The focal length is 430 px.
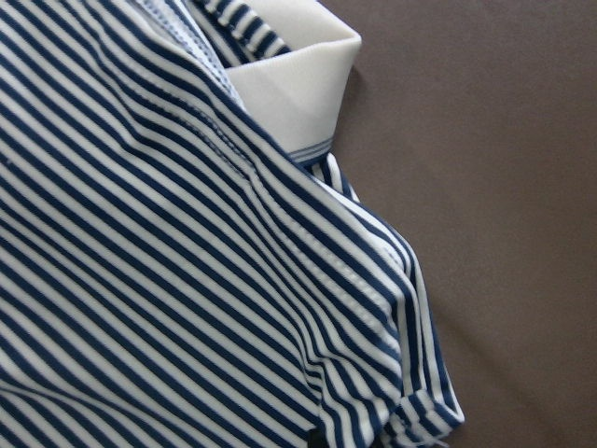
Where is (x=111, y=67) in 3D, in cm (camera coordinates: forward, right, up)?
(14.7, -6.4, 5.3)

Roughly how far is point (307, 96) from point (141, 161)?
61 mm

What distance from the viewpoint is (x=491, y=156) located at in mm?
161

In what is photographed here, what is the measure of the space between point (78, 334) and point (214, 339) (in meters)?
0.05

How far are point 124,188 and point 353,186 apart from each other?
3.15 inches

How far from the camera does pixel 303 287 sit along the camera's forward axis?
0.14m

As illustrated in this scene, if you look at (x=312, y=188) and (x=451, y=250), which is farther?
(x=451, y=250)

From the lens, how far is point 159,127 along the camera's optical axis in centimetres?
14.8

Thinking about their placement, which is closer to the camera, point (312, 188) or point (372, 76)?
point (312, 188)

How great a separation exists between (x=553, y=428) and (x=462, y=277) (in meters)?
0.06

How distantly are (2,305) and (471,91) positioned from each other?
0.607 feet

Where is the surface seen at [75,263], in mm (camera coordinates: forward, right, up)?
(150, -78, -14)

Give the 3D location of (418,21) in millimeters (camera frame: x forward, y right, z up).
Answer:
(164, 45, 77)

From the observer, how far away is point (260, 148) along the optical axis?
0.14 m

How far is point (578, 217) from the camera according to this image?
0.528ft

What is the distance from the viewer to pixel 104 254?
149mm

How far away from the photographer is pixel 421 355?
0.471ft

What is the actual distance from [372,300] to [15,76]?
0.14 metres

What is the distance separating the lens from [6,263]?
150 millimetres

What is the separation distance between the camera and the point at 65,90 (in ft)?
0.49
